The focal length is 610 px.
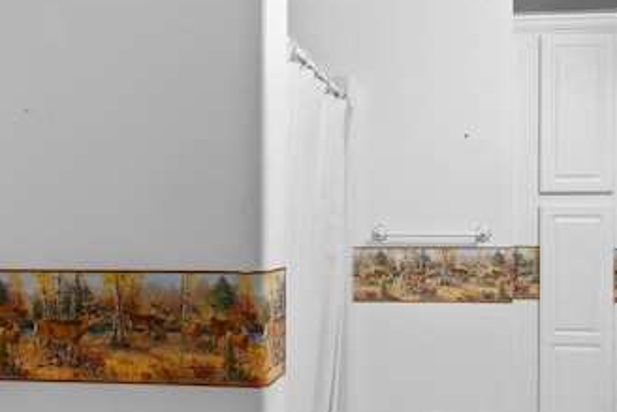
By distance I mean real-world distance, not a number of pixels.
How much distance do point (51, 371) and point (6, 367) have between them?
3.7 inches

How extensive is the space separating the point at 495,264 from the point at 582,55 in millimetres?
1019

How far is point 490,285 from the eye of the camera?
2.49m

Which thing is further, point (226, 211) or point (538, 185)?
point (538, 185)

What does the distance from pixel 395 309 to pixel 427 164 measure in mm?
640

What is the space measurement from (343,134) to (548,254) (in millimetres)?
1046

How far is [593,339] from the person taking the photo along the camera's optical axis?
98.0 inches

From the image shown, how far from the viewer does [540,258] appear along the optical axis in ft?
8.40

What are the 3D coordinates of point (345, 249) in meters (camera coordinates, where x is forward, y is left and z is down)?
(2.49, -0.16, 0.18)

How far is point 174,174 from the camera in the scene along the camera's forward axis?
1229mm

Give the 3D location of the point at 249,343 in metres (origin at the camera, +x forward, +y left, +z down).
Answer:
(1.17, 0.11, 0.26)

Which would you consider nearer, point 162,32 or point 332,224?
point 162,32

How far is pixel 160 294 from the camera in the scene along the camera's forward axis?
4.02 feet

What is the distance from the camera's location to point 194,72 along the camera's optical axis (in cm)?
123

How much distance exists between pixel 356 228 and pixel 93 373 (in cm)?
154

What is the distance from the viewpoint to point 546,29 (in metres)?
2.59

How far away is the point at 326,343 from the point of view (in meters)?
2.23

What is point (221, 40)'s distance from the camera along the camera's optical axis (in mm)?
1212

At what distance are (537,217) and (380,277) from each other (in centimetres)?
75

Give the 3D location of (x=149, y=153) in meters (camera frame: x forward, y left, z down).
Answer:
(1.24, 0.29, -0.10)

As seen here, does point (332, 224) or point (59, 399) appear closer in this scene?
point (59, 399)
